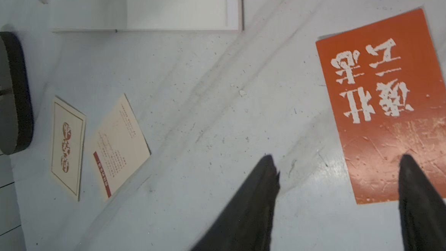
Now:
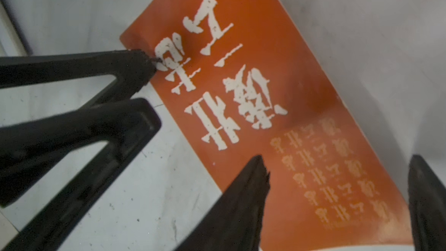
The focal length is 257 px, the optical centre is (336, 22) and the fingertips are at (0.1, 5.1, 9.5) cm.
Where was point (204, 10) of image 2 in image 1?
[384, 45]
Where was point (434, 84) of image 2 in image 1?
out of view
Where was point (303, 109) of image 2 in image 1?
[425, 110]
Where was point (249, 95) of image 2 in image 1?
[391, 95]
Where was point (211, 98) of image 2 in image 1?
[363, 91]
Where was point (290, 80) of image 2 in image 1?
[423, 94]
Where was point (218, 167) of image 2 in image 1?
[347, 133]
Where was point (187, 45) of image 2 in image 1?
[362, 59]
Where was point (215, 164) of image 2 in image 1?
[346, 131]
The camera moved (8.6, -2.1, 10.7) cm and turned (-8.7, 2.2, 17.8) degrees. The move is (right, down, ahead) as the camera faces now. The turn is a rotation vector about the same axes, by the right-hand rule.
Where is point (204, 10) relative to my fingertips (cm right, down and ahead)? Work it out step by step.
Same point in image 1: (384, 45)
Lens distortion: small
Without the rotation = (384, 45) rotated by (8.7, -2.2, -17.8) degrees = (373, -8)
Parallax in x = 373 - 204 = 169 px
Pixels from centre = 373 - 336 = 37 px
Depth = (focal length * move right - pixels from centre * move ahead) / parallax = (257 * 8.6 - 37 * 10.7) / 169 = (2210.2 - 395.9) / 169 = 1814.3 / 169 = 10.7 cm
Right of the camera = (x - centre x) * depth / focal length = (204 - 336) * 10.7 / 257 = -5.5 cm
Down from the camera = (y - centre y) * depth / focal length = (10 - 22) * 10.7 / 257 = -0.5 cm
From the fingertips = (right, down, depth) - fingertips = (-5.5, -0.5, 10.7) - (0.1, 5.1, 9.5) = (-5.6, -5.6, 1.2) cm
Between the fingers? no
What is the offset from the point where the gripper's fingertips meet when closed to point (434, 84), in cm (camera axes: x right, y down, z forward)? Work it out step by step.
Same point in image 1: out of view, so can't triangulate
Estimated depth ~ 9.2 cm
Right of the camera = (x - centre x) * depth / focal length = (434 - 336) * 9.2 / 257 = 3.5 cm
Down from the camera = (y - centre y) * depth / focal length = (84 - 22) * 9.2 / 257 = 2.2 cm
From the fingertips = (right, down, depth) - fingertips = (3.5, 2.2, 9.2) - (0.1, 5.1, 9.5) = (3.4, -2.9, -0.3) cm
Between the fingers? no
